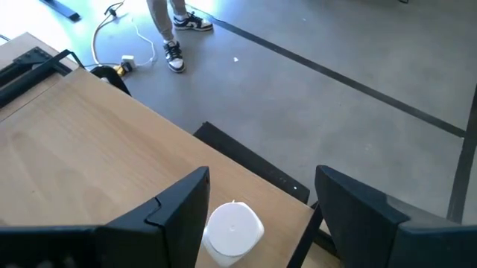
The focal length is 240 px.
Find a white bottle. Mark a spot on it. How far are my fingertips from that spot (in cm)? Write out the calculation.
Where the fingertips would meet: at (267, 175), depth ~ 10.9 cm
White bottle: at (234, 230), depth ~ 18.1 cm
Ahead = object depth - fingertip depth = 18.1 - 10.9 = 7.2 cm
Right of the fingertips ~ -1.8 cm
Down from the fingertips ~ 5.4 cm
Total distance = sqrt(ahead**2 + right**2 + down**2) = sqrt(7.2**2 + (-1.8)**2 + 5.4**2) = 9.2 cm
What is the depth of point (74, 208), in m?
0.264
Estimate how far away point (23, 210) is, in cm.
26.0
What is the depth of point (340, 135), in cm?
144.6
